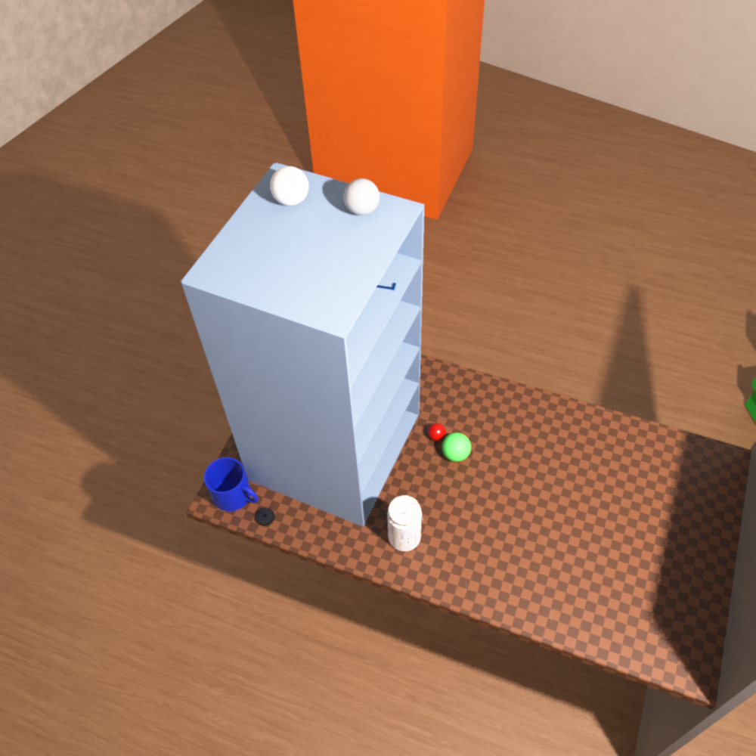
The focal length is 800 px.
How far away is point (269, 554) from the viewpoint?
253.2cm

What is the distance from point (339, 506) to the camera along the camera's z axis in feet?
5.784

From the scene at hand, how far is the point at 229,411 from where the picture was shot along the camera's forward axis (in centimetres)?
162.3

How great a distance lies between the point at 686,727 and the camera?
5.631ft

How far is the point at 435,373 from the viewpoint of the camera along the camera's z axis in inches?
80.20

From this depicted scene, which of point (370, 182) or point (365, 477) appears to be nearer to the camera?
point (370, 182)

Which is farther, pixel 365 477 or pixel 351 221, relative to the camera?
pixel 365 477

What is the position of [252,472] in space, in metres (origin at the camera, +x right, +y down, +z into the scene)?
(-0.288, 0.217, 1.826)

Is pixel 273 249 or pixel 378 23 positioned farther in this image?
pixel 378 23

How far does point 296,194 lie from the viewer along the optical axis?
137.8 centimetres

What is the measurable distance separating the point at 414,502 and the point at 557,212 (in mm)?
2097

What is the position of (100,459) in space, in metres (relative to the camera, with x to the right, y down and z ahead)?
(-0.958, 0.281, 2.754)

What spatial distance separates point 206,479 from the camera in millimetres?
1790

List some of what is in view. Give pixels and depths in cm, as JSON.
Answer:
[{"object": "ball", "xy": [289, 185], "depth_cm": 136.7}]

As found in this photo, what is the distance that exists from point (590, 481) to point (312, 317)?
2.939 ft

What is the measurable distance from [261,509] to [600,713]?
3.835ft

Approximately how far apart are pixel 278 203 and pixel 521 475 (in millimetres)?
861

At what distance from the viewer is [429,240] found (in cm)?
332.3
